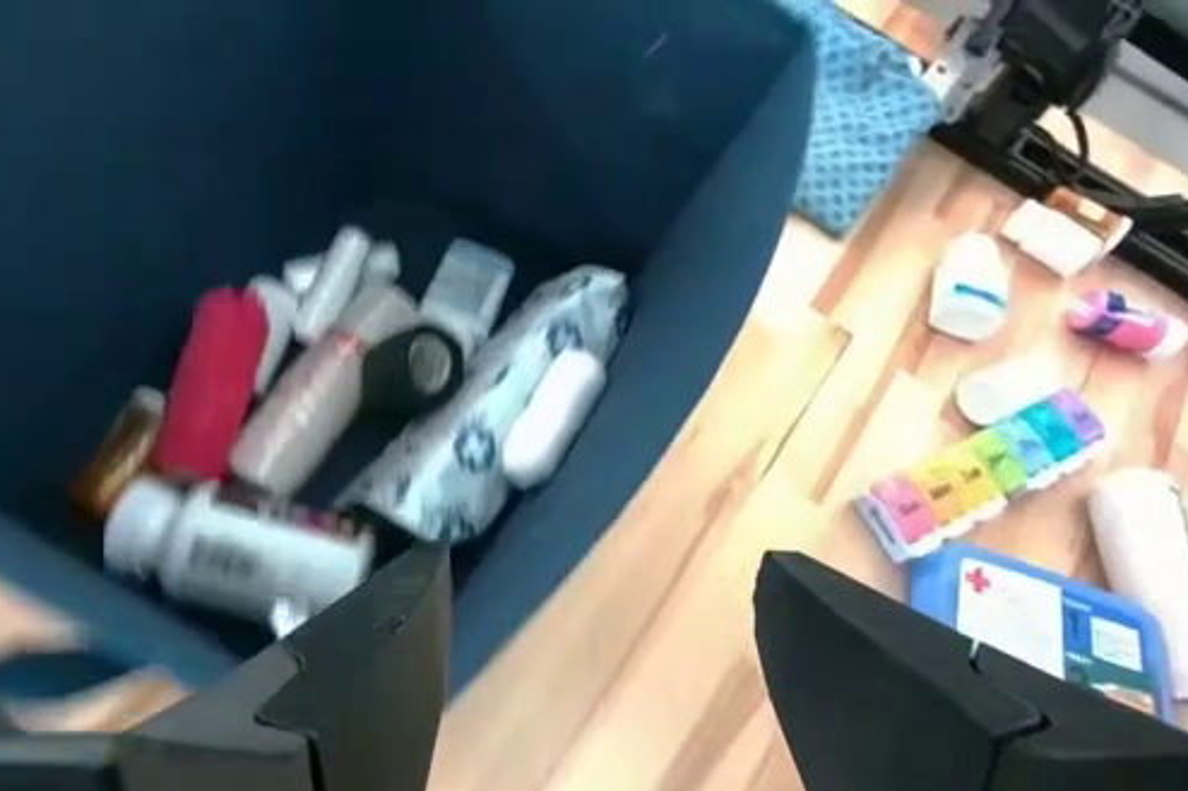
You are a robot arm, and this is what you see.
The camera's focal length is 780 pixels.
Width-wise, the small black tape roll at pixel column 412, row 371 comes in at 0.06m.
From the viewpoint of this photo, the white bottle at pixel column 241, row 551 is 0.38m away.
